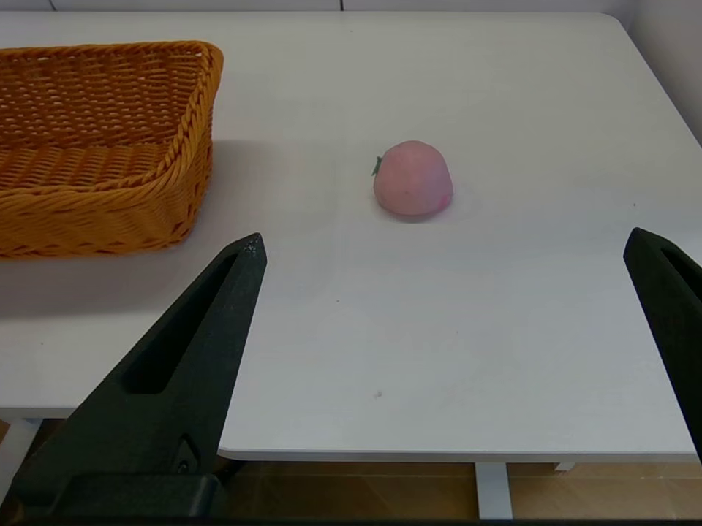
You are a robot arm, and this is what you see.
Tell me the width of the peach at 412,180 in the real world. Measure in centimeters. A rough figure will do.

7 cm

So how far away from us is the peach at 412,180 in this picture, in centimeters? A rough figure will do.

39 cm

